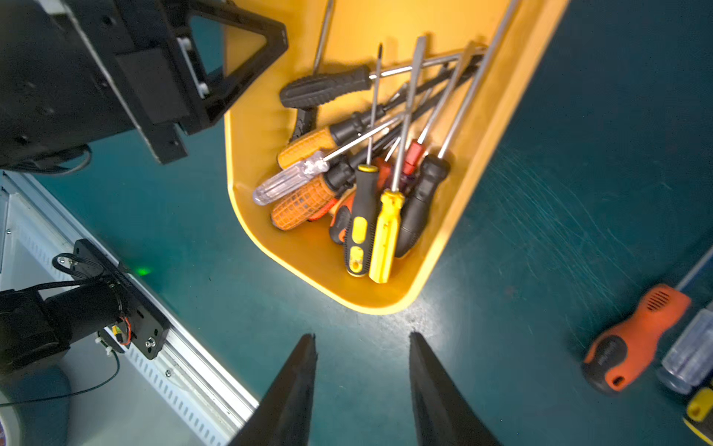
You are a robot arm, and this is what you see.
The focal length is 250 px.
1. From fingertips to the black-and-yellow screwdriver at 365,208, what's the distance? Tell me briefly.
Roughly 10.1 cm.
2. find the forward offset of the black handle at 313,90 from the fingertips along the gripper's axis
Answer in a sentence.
It's 14.1 cm.
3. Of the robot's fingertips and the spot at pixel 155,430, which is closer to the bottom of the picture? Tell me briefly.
The spot at pixel 155,430 is closer to the bottom edge than the robot's fingertips.
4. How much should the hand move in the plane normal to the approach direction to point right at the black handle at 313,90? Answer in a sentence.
You'd move 3.2 cm to the left and 8.3 cm up.
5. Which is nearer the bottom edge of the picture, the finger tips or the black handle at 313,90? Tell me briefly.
The finger tips are nearer the bottom of the picture than the black handle at 313,90.
